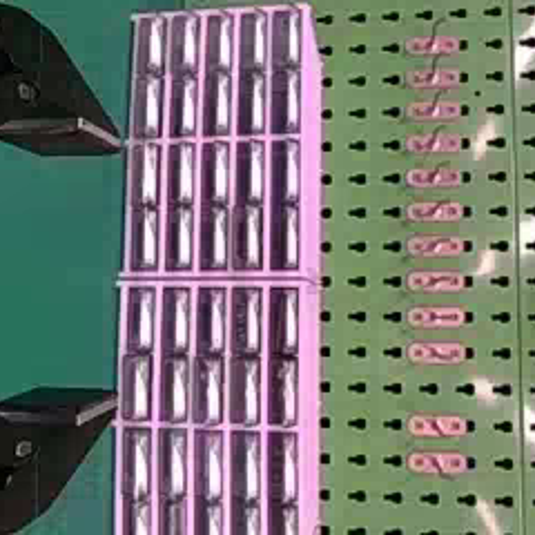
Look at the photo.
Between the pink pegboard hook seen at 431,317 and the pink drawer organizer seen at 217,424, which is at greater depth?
The pink pegboard hook
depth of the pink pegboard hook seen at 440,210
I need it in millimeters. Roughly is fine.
685 millimetres
